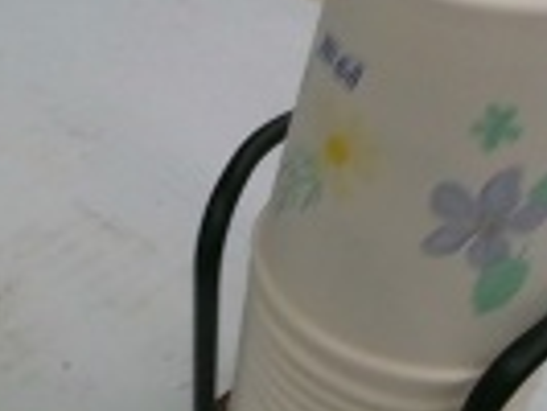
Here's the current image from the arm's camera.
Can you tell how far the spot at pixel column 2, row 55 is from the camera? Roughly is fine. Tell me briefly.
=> Close to 49cm.
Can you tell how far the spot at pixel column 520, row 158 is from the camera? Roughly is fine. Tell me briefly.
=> Close to 16cm.
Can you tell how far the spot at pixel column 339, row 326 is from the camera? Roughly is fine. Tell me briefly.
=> Close to 19cm.
